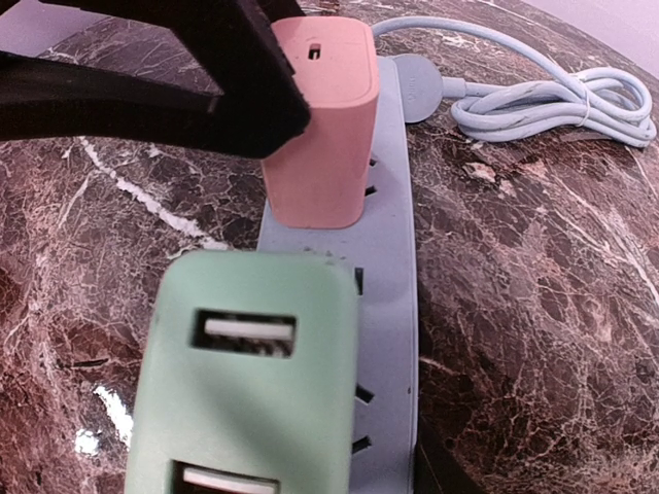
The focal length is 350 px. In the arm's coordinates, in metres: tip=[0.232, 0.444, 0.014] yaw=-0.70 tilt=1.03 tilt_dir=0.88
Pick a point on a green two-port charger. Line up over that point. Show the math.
Green two-port charger: at (245, 403)
Where the gripper would land: (321, 427)
Offset right in the image ≈ -0.006 m
Offset up in the image ≈ -0.002 m
Image right, in the arm's axes = (cos(yaw), sin(yaw)) = (cos(-0.70), sin(-0.70)) = (0.765, -0.644)
Image up, in the arm's axes = (-sin(yaw), cos(yaw)) = (0.644, 0.765)
Move = offset right × image right + offset up × image up = -0.006 × (0.765, -0.644) + (-0.002) × (0.644, 0.765) = (-0.006, 0.002) m
New position = tip + move = (0.232, 0.444) + (-0.006, 0.002) = (0.226, 0.446) m
Distance to move = √((-0.006)² + 0.002²) = 0.006 m
Lined up already (within 0.02 m)? 0.006 < 0.02, so yes
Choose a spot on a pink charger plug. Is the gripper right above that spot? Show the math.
Pink charger plug: at (314, 175)
Where the gripper would land: (321, 427)
Offset right in the image ≈ 0.000 m
Offset up in the image ≈ 0.050 m
Image right, in the arm's axes = (cos(yaw), sin(yaw)) = (cos(-0.70), sin(-0.70)) = (0.765, -0.644)
Image up, in the arm's axes = (-sin(yaw), cos(yaw)) = (0.644, 0.765)
Move = offset right × image right + offset up × image up = 0.000 × (0.765, -0.644) + 0.050 × (0.644, 0.765) = (0.032, 0.038) m
New position = tip + move = (0.232, 0.444) + (0.032, 0.038) = (0.264, 0.482) m
Distance to move = √(0.032² + 0.038²) = 0.050 m
Lined up (within 0.02 m)? 0.050 ≥ 0.02, so no
